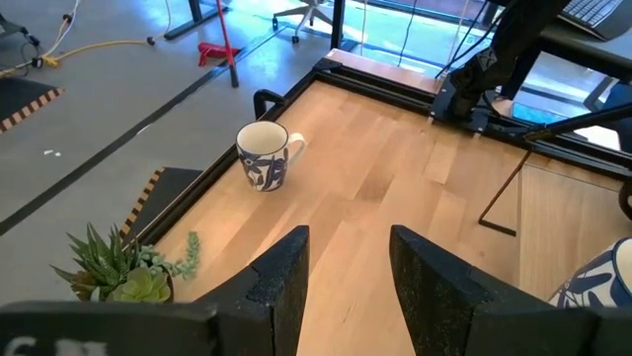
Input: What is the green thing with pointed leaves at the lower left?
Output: It is a succulent plant.
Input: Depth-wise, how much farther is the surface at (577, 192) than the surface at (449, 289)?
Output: 0.368 metres
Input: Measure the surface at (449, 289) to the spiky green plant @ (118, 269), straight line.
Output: 0.431 metres
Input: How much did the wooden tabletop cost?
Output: The photo can't show that.
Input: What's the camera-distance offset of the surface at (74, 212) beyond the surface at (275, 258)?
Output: 1.481 metres
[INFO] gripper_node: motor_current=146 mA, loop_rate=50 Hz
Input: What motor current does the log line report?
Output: The log line reports a motor current of 146 mA.
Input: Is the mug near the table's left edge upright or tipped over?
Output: It is standing upright.
